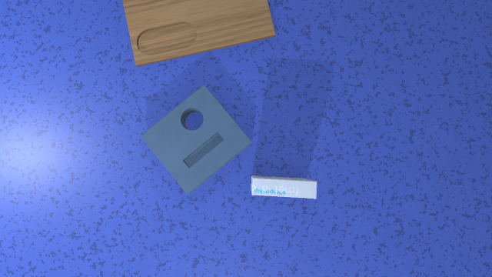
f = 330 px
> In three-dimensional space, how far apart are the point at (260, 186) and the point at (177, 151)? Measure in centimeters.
13.4
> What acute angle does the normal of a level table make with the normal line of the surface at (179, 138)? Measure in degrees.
0
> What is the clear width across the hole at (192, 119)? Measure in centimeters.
3.1
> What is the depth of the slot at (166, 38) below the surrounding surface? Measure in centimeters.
0.7
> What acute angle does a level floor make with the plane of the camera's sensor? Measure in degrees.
5
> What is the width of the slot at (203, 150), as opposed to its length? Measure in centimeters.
1.4
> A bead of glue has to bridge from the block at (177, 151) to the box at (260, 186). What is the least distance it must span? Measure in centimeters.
3.6
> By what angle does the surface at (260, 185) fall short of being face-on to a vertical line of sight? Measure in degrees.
0
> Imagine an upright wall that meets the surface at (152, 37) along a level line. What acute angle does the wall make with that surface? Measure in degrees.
90
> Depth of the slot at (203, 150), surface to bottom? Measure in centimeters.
1.0
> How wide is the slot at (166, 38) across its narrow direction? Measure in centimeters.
4.1
